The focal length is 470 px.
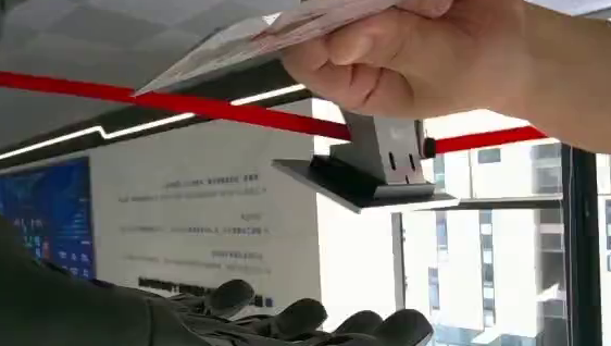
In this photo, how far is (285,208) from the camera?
10.533 ft

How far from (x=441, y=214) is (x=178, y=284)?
7.180ft

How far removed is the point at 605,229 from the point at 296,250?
6.189 ft

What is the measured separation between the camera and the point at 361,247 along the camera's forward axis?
11.008 feet

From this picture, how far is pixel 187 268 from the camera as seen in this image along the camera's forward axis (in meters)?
3.80

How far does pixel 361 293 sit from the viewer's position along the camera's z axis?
3292 mm

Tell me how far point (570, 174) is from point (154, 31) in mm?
2581

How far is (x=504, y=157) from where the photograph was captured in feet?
10.75

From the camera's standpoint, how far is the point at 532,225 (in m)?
3.13

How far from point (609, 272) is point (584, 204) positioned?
1.394 ft

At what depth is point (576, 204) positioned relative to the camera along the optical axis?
2831mm

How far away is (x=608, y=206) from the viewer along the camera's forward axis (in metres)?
2.78

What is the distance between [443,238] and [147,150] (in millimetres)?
2636

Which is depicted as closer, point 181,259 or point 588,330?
point 588,330

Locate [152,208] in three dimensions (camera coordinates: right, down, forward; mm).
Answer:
(-1350, 316, 4128)

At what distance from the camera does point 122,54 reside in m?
3.01

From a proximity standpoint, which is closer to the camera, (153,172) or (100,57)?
(100,57)

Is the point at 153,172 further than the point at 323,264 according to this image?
Yes

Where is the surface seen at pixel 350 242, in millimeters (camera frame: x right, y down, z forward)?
(311, 484, 3256)

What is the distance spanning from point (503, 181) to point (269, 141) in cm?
165.9

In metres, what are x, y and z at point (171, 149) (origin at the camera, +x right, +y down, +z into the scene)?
(-1.144, -0.194, 4.014)
